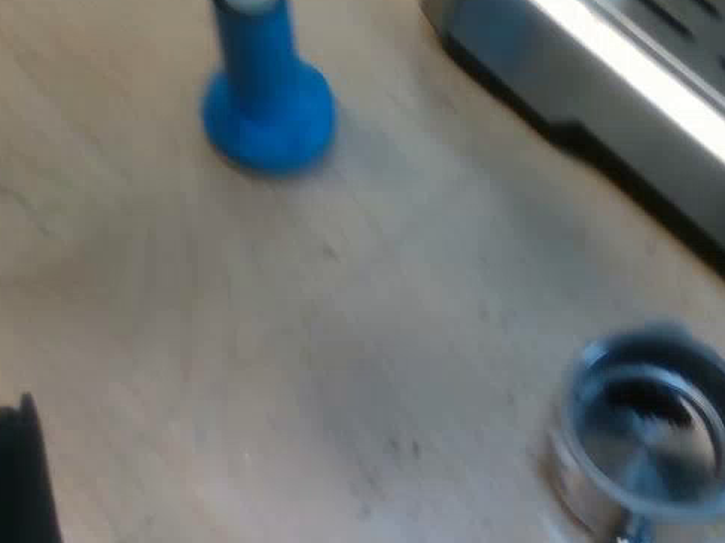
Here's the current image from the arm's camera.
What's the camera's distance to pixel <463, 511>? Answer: 29.1 cm
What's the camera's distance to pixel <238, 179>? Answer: 34.6 cm
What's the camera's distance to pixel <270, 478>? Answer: 29.4 cm
